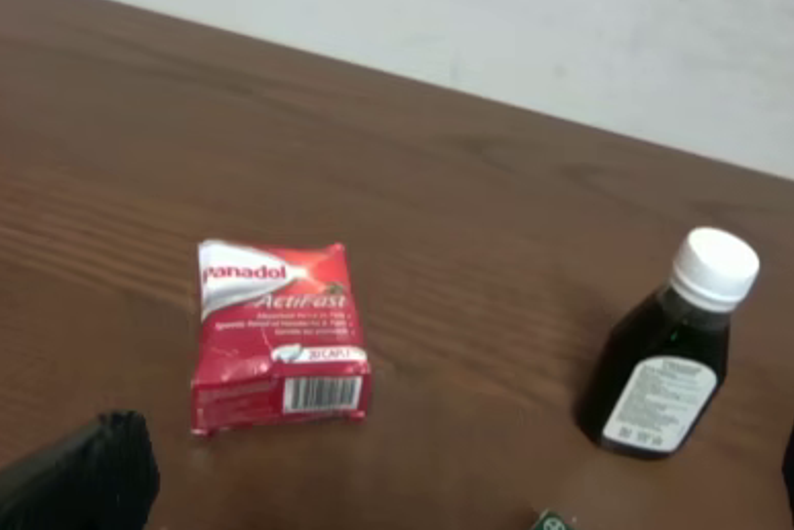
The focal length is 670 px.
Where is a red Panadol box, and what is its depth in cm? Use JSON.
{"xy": [282, 370], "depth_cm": 26.5}
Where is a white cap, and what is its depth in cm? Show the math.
Pixel: (717, 263)
Edge pixels: (677, 252), (749, 287)
Size in pixels = sqrt((749 - 677)^2 + (287 - 252)^2) = 80 px
Actual size: about 2.9 cm
Depth = focal length * actual size / size in pixels = 670 * 2.9 / 80 = 24.3 cm
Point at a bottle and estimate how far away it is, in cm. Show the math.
Pixel: (661, 368)
Edge pixels: (623, 318), (726, 370)
Size in pixels = sqrt((726 - 623)^2 + (370 - 318)^2) = 115 px
Actual size: about 4.6 cm
Depth = focal length * actual size / size in pixels = 670 * 4.6 / 115 = 26.8 cm
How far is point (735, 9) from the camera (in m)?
0.54
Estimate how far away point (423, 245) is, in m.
0.41
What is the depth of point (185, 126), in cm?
46.7
